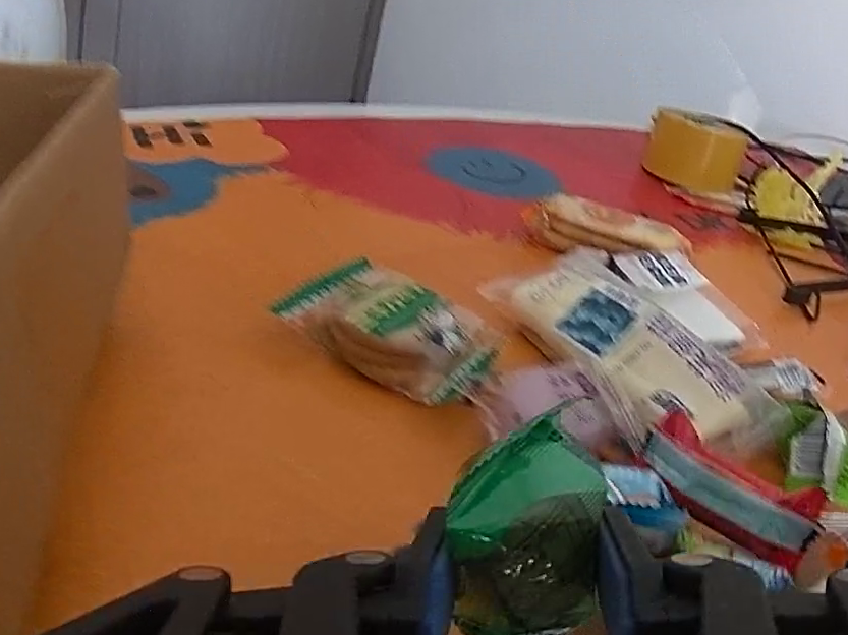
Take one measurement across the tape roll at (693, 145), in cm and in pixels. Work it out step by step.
Actual size ~ 7.7 cm
Edges: (648, 140), (739, 169)
Apparent size = sqrt((739 - 648)**2 + (169 - 140)**2) = 96 px
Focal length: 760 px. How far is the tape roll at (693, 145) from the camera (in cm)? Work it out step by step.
Depth = focal length * actual size / apparent size = 760 * 7.7 / 96 = 61.0 cm
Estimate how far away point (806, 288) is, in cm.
45.4
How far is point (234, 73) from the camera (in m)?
1.791
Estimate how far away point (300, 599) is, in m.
0.087
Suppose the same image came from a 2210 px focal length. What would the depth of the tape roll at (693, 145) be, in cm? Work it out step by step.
Depth = focal length * actual size / apparent size = 2210 * 7.7 / 96 = 177.3 cm
